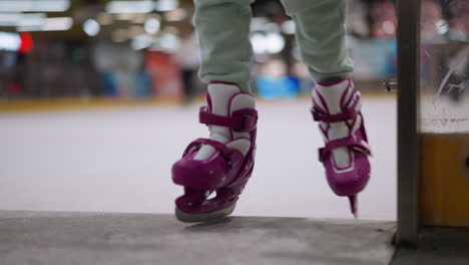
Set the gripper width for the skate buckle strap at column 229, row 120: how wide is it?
0.03 metres
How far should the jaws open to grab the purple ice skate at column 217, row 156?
0.12 metres
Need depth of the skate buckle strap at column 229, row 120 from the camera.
1.35 metres
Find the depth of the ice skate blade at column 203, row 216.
1.30 metres
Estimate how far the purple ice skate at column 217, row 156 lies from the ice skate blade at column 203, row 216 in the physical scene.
0.10 metres
